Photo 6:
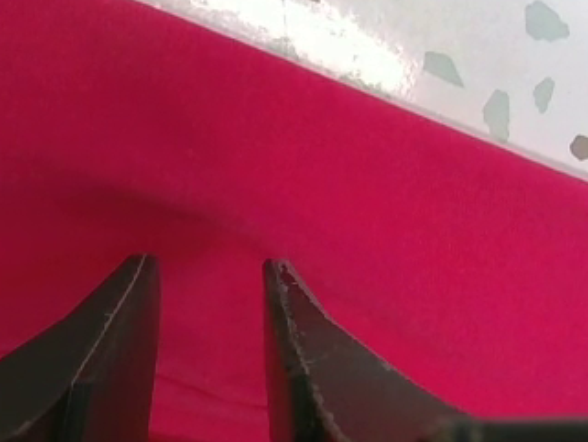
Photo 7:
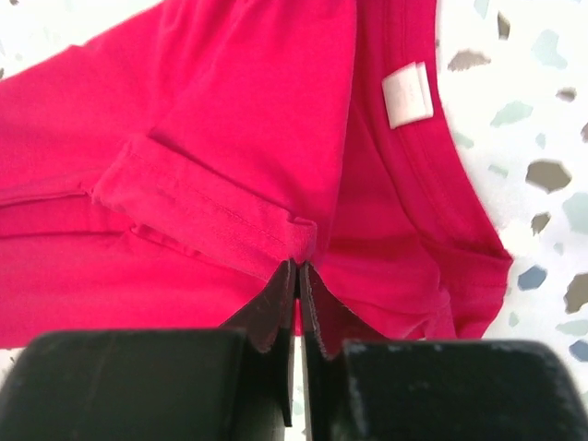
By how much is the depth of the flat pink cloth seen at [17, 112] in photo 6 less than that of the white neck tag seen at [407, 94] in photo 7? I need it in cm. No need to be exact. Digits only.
3

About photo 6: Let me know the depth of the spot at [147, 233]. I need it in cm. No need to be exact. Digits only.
18

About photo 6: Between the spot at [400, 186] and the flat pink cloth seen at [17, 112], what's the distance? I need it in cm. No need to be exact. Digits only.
10

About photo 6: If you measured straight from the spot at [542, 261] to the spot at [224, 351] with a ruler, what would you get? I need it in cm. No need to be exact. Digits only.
10

